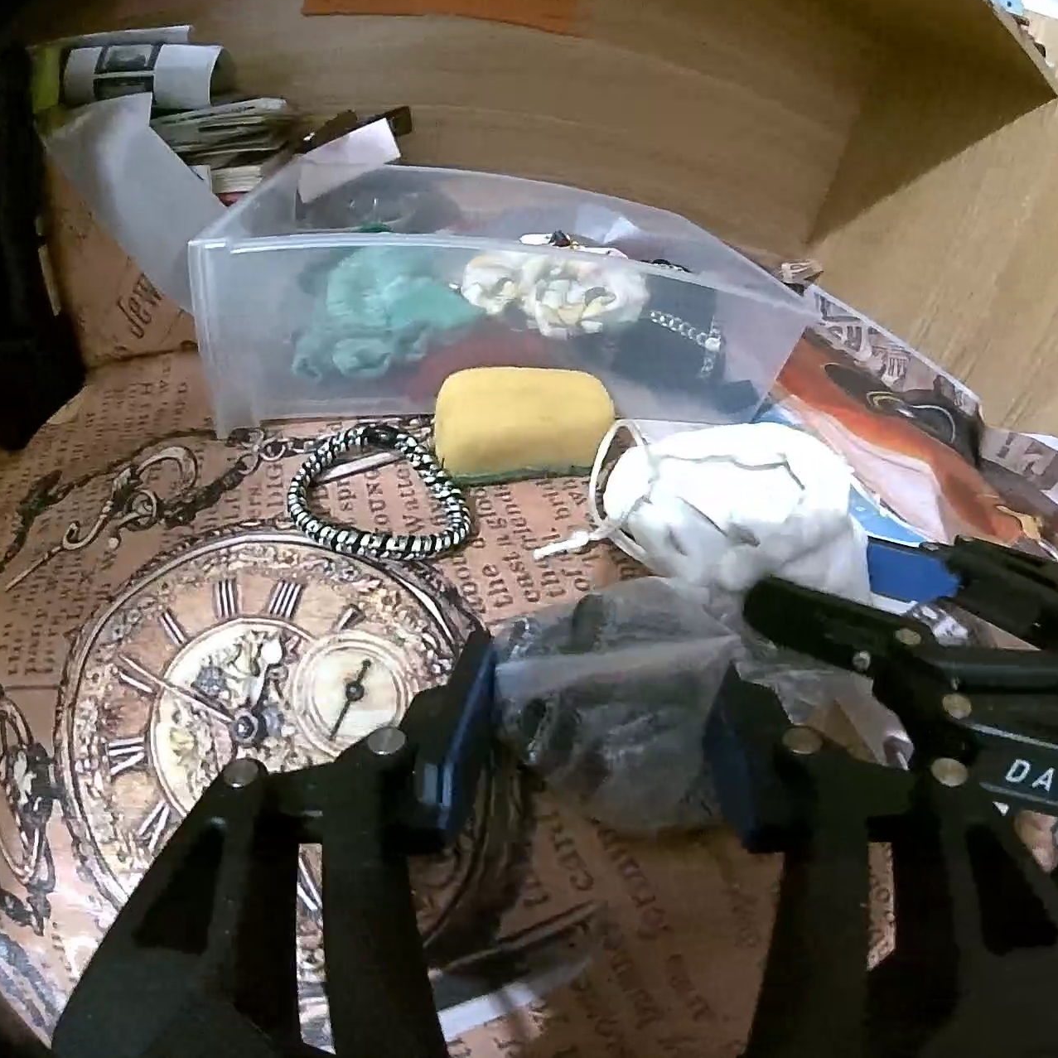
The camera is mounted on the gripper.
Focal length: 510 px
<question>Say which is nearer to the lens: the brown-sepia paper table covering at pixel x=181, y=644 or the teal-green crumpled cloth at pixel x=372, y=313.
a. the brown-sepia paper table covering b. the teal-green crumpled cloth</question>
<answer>a</answer>
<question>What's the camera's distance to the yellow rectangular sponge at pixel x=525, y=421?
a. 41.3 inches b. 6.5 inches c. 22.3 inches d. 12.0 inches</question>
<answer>b</answer>
